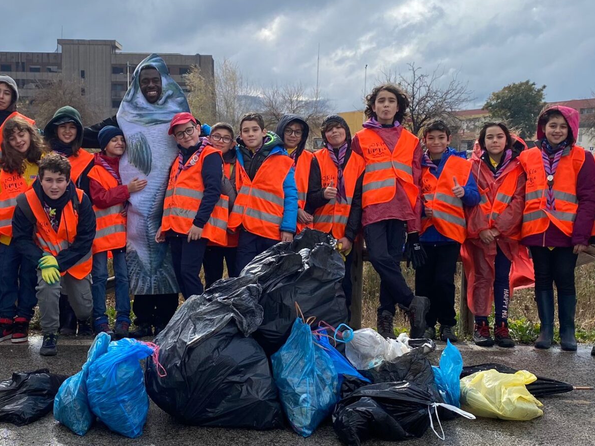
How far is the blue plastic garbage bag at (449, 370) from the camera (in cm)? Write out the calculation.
Opposite edges: (449, 342), (445, 403)
Actual size ≈ 35.0 cm
Size in pixels = sqrt((449 - 445)^2 + (403 - 342)^2) = 61 px
Focal length ≈ 650 px
Depth = focal length * actual size / size in pixels = 650 * 35.0 / 61 = 373.0 cm
